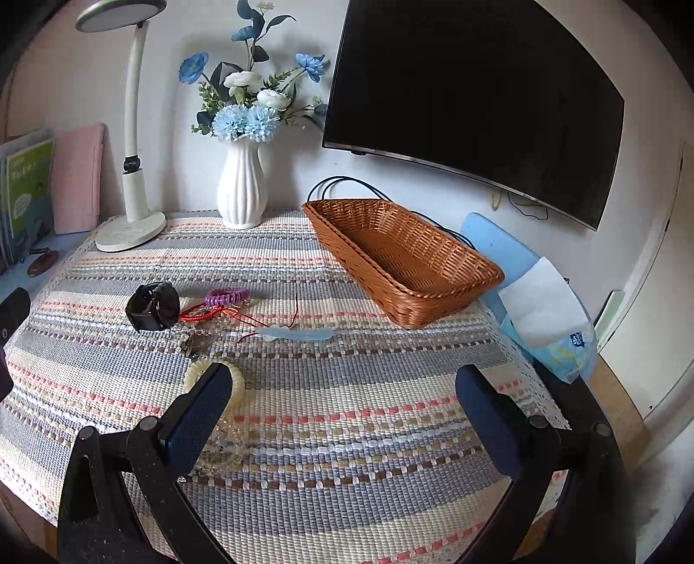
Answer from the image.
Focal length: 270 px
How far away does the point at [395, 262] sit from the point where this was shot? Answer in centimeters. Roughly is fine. ~41 cm
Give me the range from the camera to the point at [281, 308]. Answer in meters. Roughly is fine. ~0.30 m
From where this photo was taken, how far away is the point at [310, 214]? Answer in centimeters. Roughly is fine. ~39 cm
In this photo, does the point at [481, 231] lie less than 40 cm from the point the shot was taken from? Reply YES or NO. NO
